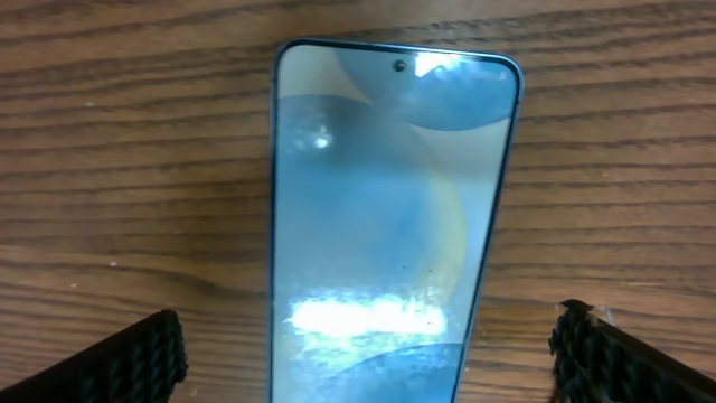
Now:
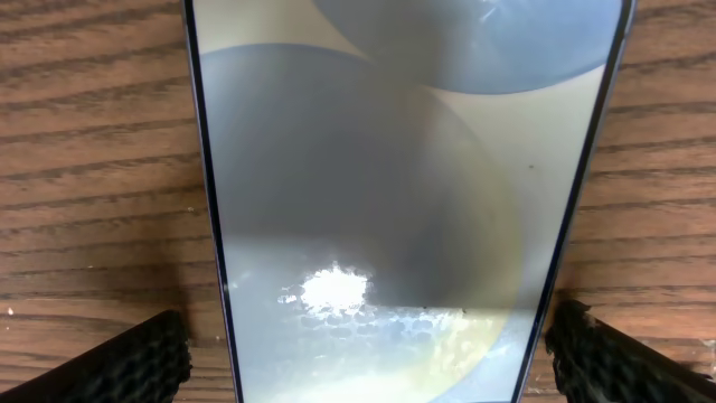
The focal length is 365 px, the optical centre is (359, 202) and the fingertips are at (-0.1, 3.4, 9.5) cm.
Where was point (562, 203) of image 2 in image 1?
[489, 203]
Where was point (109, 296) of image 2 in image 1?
[185, 255]
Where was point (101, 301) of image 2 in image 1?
[179, 259]
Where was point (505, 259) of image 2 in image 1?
[456, 238]
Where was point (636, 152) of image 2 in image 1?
[538, 172]
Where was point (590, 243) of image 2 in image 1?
[514, 231]
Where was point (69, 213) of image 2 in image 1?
[171, 194]
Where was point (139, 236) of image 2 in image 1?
[214, 212]
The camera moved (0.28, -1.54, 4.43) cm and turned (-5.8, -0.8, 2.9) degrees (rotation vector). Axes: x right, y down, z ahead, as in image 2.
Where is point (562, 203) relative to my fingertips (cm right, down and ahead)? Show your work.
In image 1: (489, 203)
Lens distortion: small
Corrected for the turn = (489, 203) rotated by (5.8, 0.8, -2.9) degrees = (494, 159)
Disparity in x = 494 - 562 = -68 px
Pixels from centre = 494 - 359 = 135 px
Depth = (focal length * move right - pixels from centre * move ahead) / disparity = (365 * 0.28 - 135 * 4.43) / (-68) = (102.2 - 598.05) / (-68) = -495.85 / (-68) = 7.3 cm
Right of the camera = (x - centre x) * depth / focal length = (562 - 359) * 7.3 / 365 = 4.1 cm
Down from the camera = (y - centre y) * depth / focal length = (203 - 202) * 7.3 / 365 = 0.0 cm
From the fingertips = (right, down, depth) - fingertips = (4.1, 0.0, 7.3) - (-0.1, 3.4, 9.5) = (4.2, -3.4, -2.2) cm
Between the fingers? no
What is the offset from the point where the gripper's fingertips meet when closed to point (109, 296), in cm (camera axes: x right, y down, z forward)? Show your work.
In image 1: (185, 255)
Lens distortion: small
Corrected for the turn = (185, 255) rotated by (5.8, 0.8, -2.9) degrees = (195, 226)
Disparity in x = 195 - 109 = 86 px
Pixels from centre = 195 - 359 = -164 px
Depth = (focal length * move right - pixels from centre * move ahead) / disparity = (365 * 0.28 - (-164) * 4.43) / 86 = (102.2 - (-726.52)) / 86 = 828.72 / 86 = 9.6 cm
Right of the camera = (x - centre x) * depth / focal length = (109 - 359) * 9.6 / 365 = -6.6 cm
Down from the camera = (y - centre y) * depth / focal length = (296 - 202) * 9.6 / 365 = 2.5 cm
From the fingertips = (right, down, depth) - fingertips = (-6.6, 2.5, 9.6) - (-0.1, 3.4, 9.5) = (-6.5, -0.9, 0.1) cm
Between the fingers? no
